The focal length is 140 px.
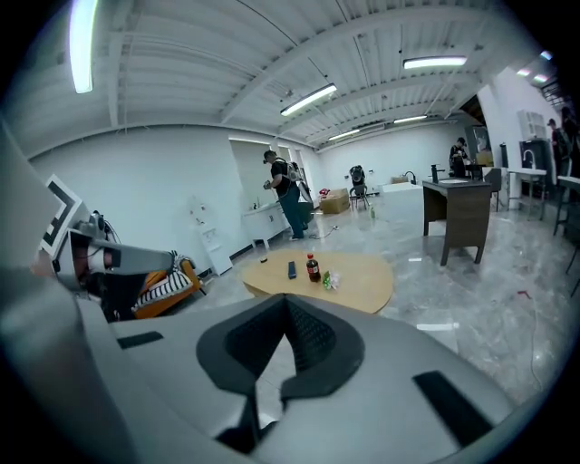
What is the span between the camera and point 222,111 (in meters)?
2.051

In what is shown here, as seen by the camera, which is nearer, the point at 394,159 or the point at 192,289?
the point at 192,289

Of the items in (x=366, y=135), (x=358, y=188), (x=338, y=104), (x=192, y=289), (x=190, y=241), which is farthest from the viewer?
(x=366, y=135)

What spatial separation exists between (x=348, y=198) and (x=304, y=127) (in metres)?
2.767

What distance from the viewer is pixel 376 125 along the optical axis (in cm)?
376.4

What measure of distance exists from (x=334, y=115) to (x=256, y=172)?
3.007 meters

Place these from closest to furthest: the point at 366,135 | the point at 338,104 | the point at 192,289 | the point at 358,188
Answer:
1. the point at 192,289
2. the point at 338,104
3. the point at 358,188
4. the point at 366,135

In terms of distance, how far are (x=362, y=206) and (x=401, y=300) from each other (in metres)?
3.810

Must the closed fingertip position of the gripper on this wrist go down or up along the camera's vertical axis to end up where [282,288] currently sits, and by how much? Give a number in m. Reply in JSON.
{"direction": "down", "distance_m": 0.284}

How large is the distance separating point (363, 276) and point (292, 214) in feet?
6.496

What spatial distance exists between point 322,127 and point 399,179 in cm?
347.3

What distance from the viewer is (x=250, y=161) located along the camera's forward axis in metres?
3.202

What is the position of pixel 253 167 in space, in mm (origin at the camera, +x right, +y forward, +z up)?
(-886, 3272, 1576)

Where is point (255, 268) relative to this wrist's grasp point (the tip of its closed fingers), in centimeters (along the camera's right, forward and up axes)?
(-25.2, 93.3, -26.1)

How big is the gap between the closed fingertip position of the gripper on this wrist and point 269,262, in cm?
101.8

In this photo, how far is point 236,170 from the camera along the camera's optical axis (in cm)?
276.0

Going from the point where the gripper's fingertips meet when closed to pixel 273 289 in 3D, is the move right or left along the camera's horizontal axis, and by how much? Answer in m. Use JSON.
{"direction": "left", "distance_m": 0.078}

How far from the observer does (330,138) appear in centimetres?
460.2

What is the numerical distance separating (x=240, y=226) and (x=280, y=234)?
1.056 meters

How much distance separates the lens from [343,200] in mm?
4008

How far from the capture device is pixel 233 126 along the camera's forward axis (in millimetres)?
2479

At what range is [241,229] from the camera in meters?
2.806

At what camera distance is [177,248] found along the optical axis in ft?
5.965

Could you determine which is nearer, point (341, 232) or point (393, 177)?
point (341, 232)

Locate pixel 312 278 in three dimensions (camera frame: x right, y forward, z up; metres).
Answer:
(0.130, 0.707, -0.269)

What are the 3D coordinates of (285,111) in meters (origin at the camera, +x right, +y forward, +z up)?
(-0.059, 2.213, 2.328)
